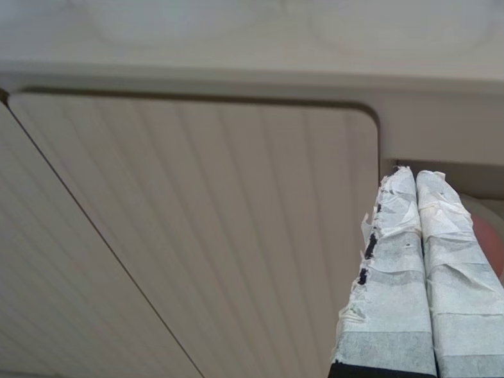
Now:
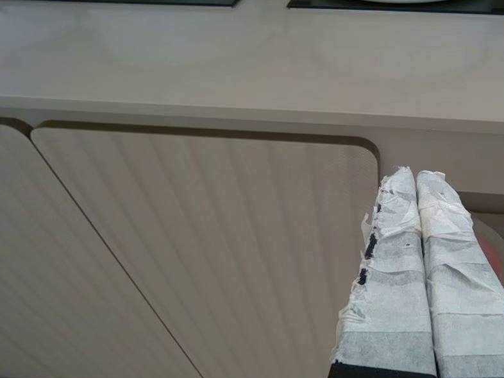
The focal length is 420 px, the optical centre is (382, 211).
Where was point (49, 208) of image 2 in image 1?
[33, 185]
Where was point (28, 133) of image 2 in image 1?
[5, 101]
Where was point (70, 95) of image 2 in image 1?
[50, 58]
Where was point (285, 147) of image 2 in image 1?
[279, 113]
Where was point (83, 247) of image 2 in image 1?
[69, 228]
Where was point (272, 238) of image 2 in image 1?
[266, 216]
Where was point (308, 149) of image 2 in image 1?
[303, 115]
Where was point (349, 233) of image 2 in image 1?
[348, 209]
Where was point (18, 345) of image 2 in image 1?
[8, 336]
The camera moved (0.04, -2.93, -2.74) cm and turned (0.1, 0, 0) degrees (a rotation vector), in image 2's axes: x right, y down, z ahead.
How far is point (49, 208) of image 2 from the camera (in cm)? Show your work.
In image 1: (33, 185)
Lens distortion: too large to triangulate
Depth ≈ 55.6 cm
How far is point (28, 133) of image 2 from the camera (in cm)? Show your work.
In image 1: (5, 101)
Lens distortion: too large to triangulate
Depth ≈ 47.1 cm
